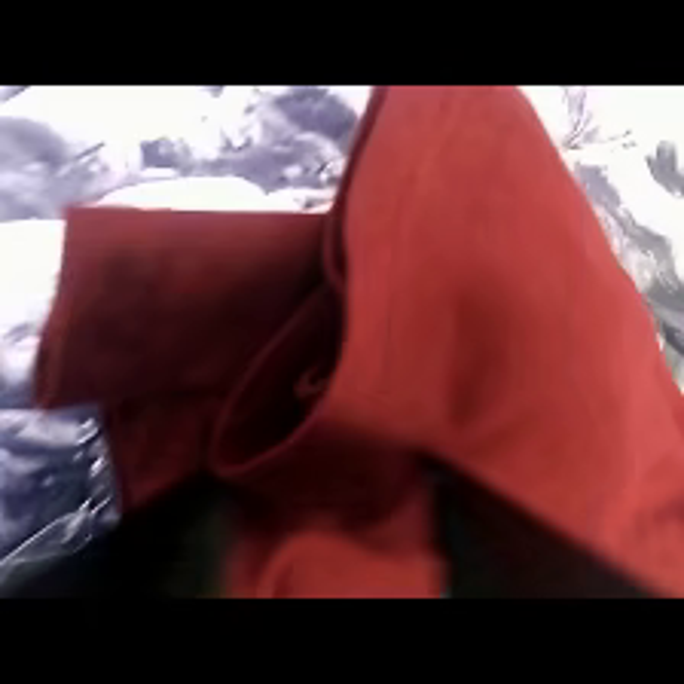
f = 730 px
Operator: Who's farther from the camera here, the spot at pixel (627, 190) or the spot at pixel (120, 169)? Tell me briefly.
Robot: That's the spot at pixel (627, 190).
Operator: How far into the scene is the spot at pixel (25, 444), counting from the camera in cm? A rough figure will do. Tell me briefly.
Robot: I'd estimate 18 centimeters.
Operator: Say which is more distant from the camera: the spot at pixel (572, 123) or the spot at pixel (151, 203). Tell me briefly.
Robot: It would be the spot at pixel (572, 123).
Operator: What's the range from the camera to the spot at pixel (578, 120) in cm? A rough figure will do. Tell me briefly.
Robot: Roughly 23 centimeters from the viewpoint.
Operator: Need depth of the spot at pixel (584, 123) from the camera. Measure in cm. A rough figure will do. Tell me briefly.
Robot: That's 23 centimeters.
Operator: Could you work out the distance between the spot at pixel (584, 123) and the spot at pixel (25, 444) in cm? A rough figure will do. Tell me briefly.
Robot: About 19 centimeters.
